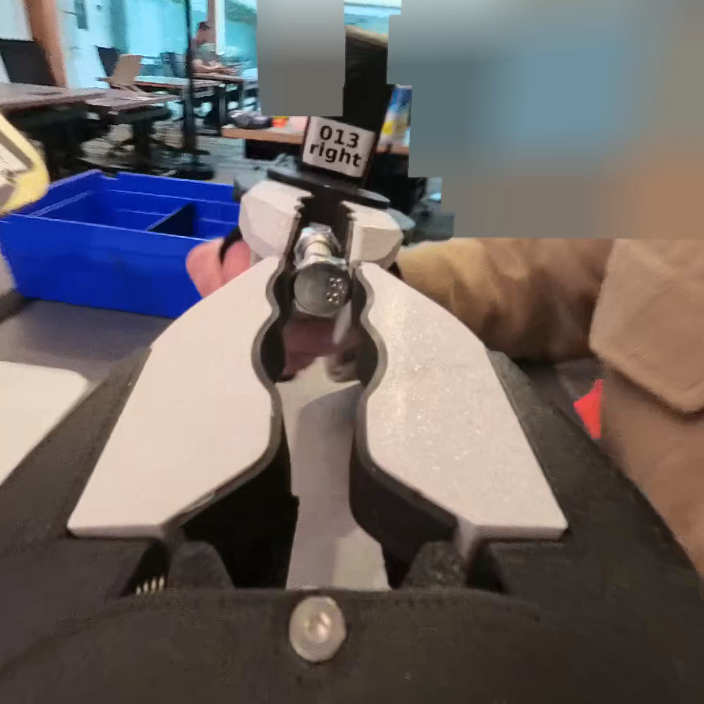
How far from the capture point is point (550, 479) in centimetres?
7.3

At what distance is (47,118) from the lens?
219.8cm

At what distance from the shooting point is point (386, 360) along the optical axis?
0.092 m

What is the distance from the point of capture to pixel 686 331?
0.892 ft

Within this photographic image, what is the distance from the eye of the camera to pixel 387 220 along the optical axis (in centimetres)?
21.3

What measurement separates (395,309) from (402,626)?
0.065 meters

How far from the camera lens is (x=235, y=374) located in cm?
8.6

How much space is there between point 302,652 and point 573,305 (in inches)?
17.24

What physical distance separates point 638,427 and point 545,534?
0.934 ft

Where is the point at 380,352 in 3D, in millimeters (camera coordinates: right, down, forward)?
(5, -1, 94)

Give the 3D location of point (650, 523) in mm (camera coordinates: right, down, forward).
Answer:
(40, 22, 69)

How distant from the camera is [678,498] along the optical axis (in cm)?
27.0

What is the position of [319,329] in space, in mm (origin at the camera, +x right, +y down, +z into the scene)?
(-20, -15, 261)

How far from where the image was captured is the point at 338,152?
272mm

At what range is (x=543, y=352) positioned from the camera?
48.0cm
